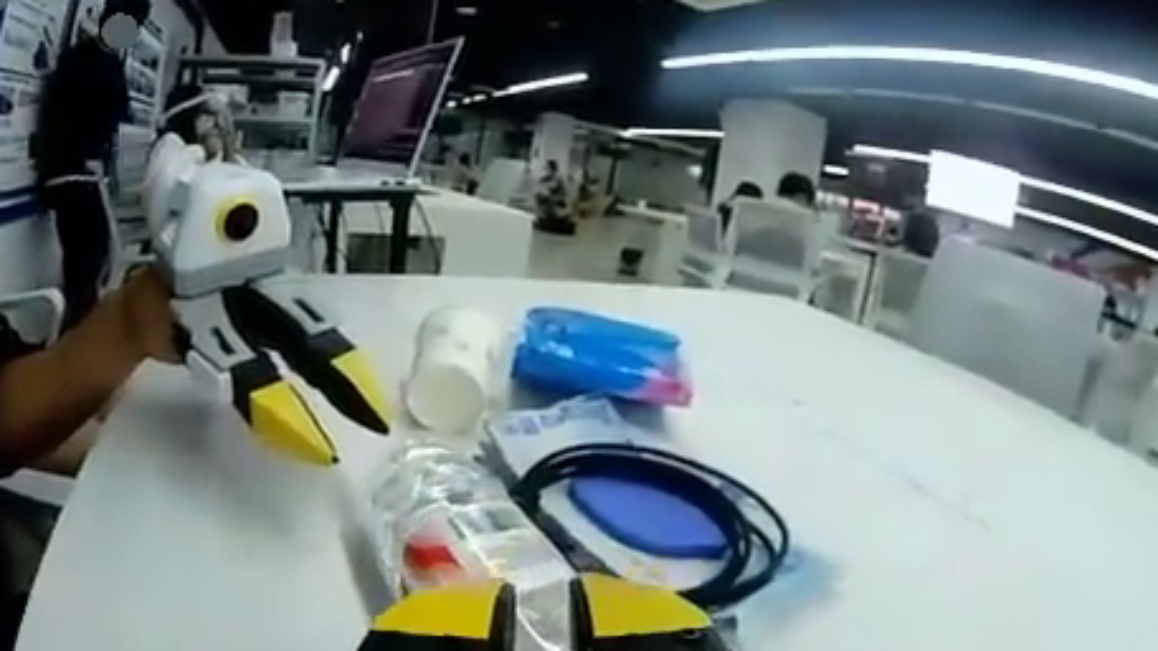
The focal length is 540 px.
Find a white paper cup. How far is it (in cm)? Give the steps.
Position in the image: (452, 383)
Edges: (414, 361), (497, 380)
Size in pixels = √((497 − 414)² + (380 − 361)²) = 85 px
Physical size ≈ 5.5 cm
Depth = focal length × physical size ÷ size in pixels = 540 × 5.5 ÷ 85 = 34.9 cm
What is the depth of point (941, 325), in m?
0.925
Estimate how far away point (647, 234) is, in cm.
479.8
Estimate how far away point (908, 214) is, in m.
2.672
